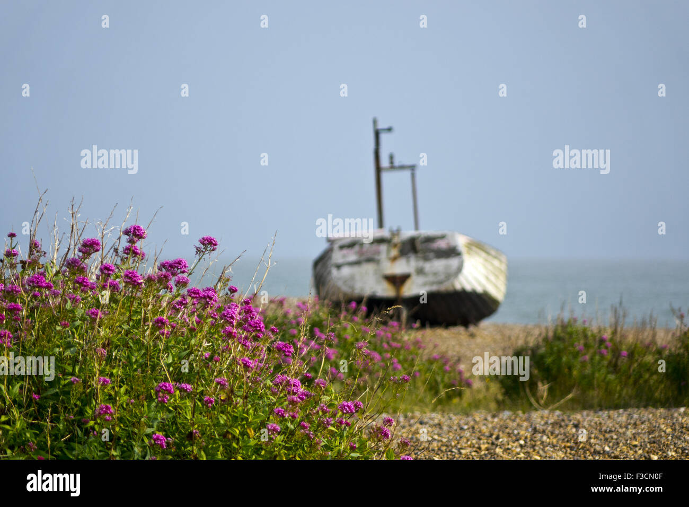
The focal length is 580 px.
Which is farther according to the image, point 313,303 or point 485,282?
point 485,282

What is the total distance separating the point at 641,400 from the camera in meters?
6.58

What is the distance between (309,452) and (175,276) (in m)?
1.26

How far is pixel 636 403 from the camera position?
646 cm

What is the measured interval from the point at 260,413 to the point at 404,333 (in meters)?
5.68

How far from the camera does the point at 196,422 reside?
8.46 ft

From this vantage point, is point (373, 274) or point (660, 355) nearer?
point (660, 355)

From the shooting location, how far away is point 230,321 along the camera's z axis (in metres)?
2.96

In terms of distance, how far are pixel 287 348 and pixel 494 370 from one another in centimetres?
492

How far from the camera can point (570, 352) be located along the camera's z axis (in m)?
6.89

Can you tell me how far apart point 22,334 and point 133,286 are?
588 millimetres

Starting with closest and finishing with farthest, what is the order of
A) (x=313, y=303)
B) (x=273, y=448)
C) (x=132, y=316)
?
(x=273, y=448) → (x=132, y=316) → (x=313, y=303)

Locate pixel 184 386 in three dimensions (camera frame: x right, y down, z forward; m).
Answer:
(-0.70, 0.58, 2.54)

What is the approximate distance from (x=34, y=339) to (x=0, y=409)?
0.36m

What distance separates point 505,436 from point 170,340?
314cm

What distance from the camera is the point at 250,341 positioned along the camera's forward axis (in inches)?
133

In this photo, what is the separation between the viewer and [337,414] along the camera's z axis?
3.19 meters

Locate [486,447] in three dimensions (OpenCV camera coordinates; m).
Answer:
(1.13, 1.54, 4.62)

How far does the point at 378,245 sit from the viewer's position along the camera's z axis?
13.2m

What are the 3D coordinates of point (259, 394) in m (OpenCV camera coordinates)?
(-0.43, 0.72, 2.98)

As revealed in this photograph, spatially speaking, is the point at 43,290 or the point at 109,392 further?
the point at 43,290

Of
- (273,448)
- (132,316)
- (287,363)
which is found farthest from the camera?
(287,363)
